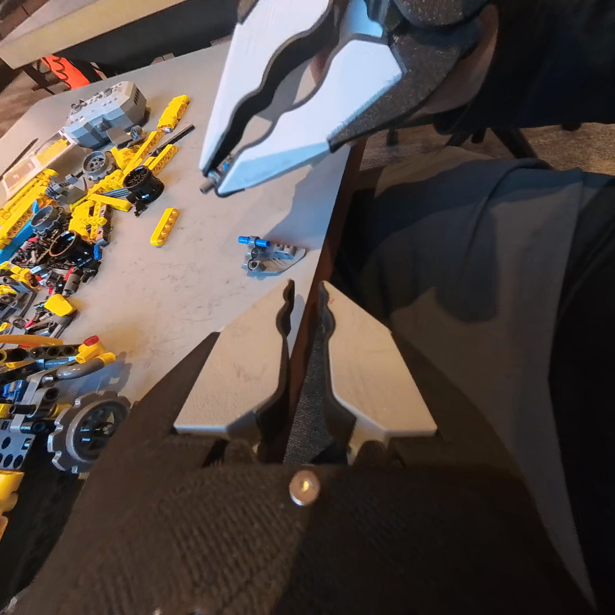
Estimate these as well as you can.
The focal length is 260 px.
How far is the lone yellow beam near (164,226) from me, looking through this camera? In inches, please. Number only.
8.9
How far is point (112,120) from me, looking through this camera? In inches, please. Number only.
13.0
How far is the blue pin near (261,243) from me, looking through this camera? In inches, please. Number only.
6.8
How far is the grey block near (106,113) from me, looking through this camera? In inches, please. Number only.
12.7
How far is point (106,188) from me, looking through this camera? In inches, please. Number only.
11.4
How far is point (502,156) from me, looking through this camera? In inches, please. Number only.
37.3
